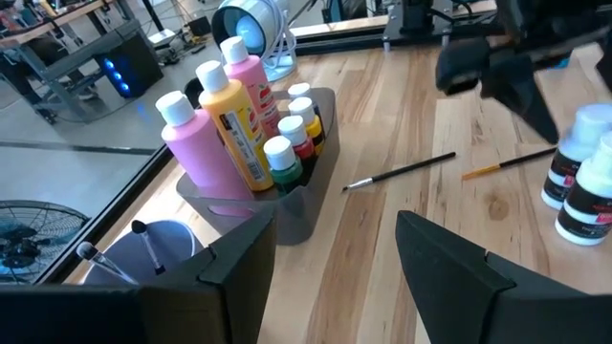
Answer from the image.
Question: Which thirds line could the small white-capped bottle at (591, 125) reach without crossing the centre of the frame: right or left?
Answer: Right.

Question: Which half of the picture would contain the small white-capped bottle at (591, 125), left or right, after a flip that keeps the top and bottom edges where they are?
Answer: Left.

